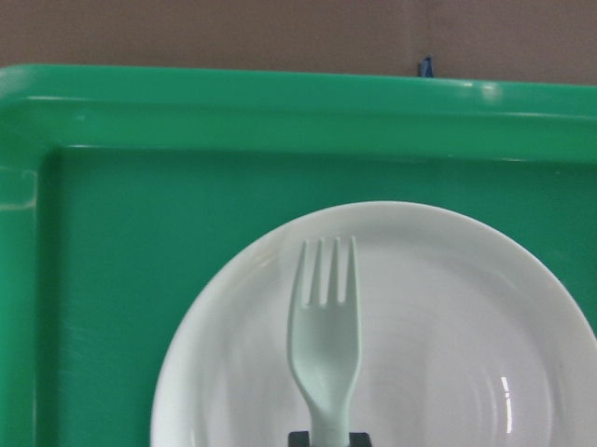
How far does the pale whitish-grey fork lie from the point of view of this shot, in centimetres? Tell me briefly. It's about 15.9 centimeters away.
